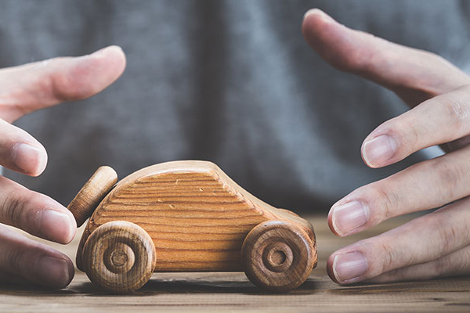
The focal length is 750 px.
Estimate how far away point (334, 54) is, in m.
0.377
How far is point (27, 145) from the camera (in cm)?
29.7
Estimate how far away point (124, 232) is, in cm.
29.4
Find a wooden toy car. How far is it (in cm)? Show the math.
Pixel: (186, 228)
Edges: (68, 207), (315, 242)
Size in the image = sqrt((315 - 68)^2 + (242 - 207)^2) = 249 px
Real size ≈ 10.2 cm
Distance = focal length * real size / size in the image = 750 * 10.2 / 249 = 30.7 cm
